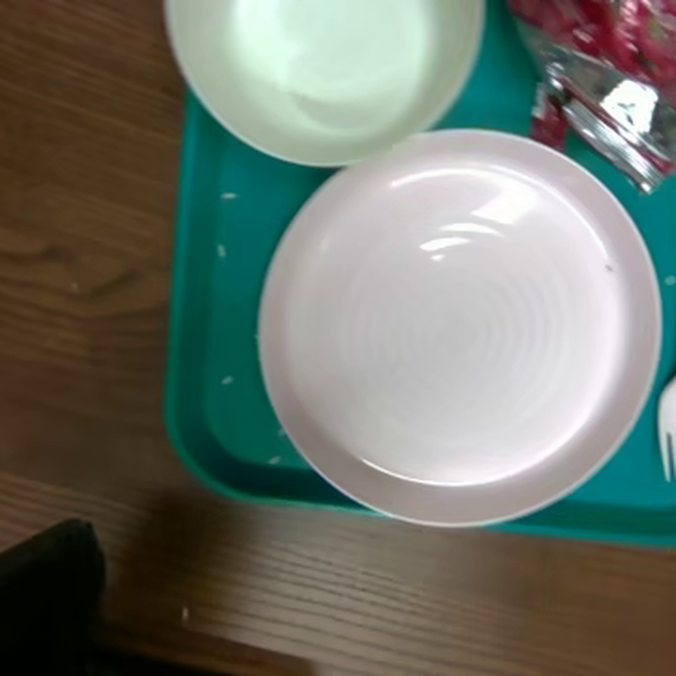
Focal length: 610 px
Input: In the wrist camera image, does the plate at (460, 325) need to be moved right or left to be at the small white bowl at (327, 76)?
Output: Left.
Input: Would the fingertips go beyond being level with the small white bowl at (327, 76) if the gripper moved 10 centimetres the way it points? True or false?
Output: False.
Input: Given the small white bowl at (327, 76), is the plate at (460, 325) down or up from it in the picture?
Output: Down.
Input: Picture the gripper moving 10 centimetres forward the way it points: would its fingertips end up past the plate at (460, 325)? True or false?
Output: False.
